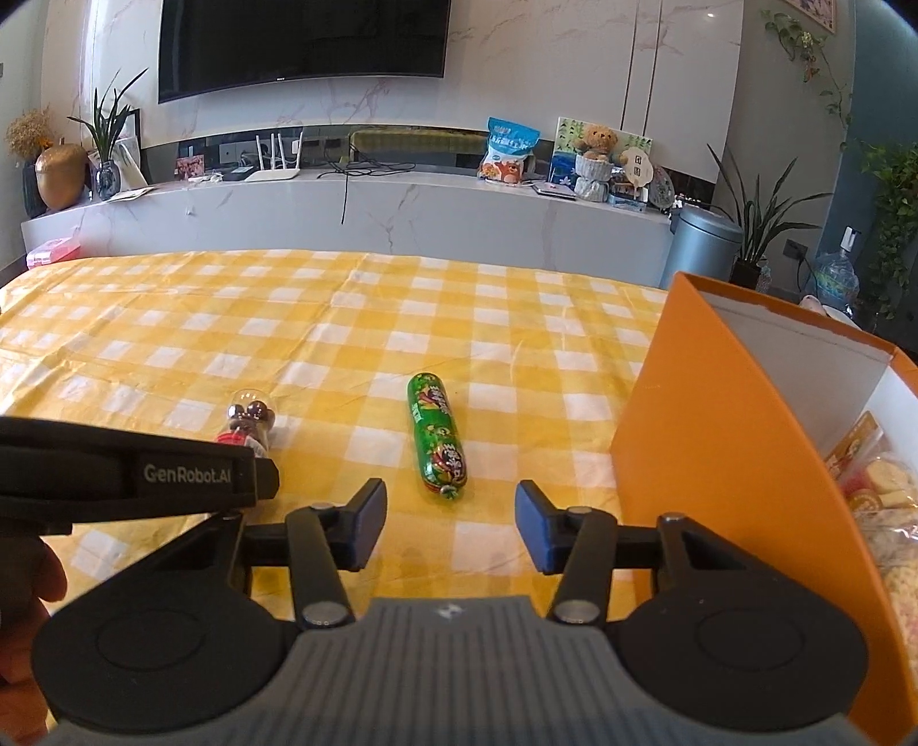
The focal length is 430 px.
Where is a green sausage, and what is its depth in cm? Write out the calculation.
Pixel: (435, 439)
Edges: (414, 441), (457, 431)
Apparent size = sqrt((457 - 414)^2 + (441 - 431)^2) = 44 px
Actual size ≈ 2.2 cm
Depth = focal length * actual size / apparent size = 430 * 2.2 / 44 = 21.5 cm
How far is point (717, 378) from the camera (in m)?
0.13
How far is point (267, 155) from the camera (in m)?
1.36
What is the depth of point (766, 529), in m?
0.09
